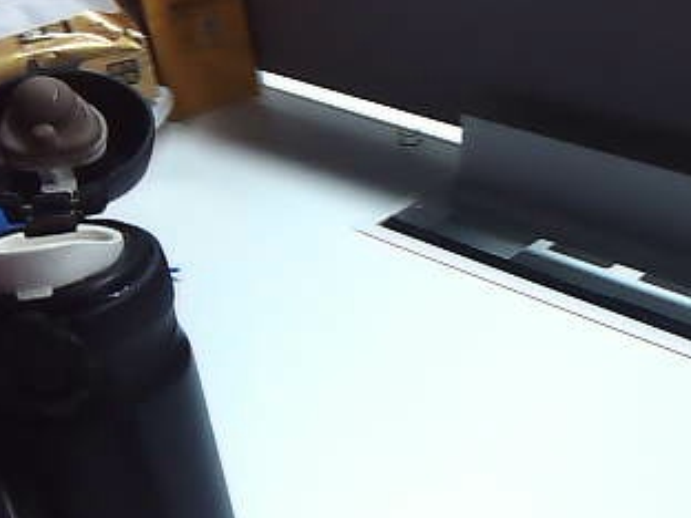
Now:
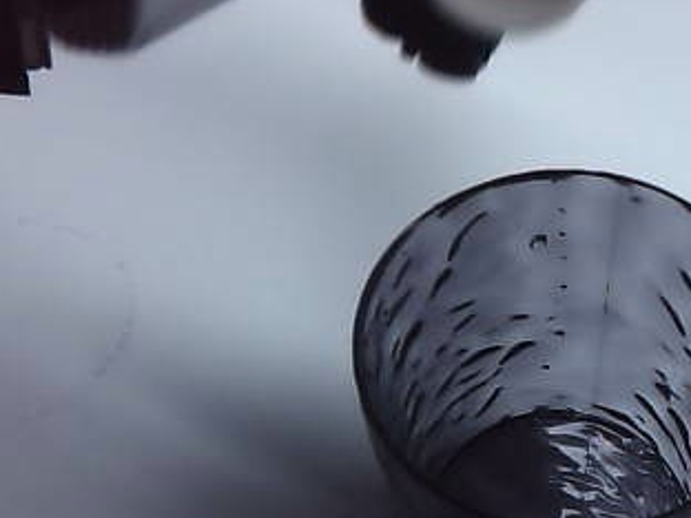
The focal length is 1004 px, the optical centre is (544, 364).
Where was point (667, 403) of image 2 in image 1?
out of view
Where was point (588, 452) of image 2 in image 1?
out of view
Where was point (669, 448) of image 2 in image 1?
out of view
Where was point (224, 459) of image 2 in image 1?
out of view
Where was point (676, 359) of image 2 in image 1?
out of view
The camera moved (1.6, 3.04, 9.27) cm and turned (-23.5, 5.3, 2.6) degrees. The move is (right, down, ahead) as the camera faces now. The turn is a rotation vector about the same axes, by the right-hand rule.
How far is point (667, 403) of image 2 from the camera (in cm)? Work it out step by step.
In image 1: out of view, so can't triangulate
Depth ≈ 24.6 cm
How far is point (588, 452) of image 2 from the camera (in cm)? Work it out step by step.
In image 1: out of view, so can't triangulate
Depth ≈ 26.3 cm
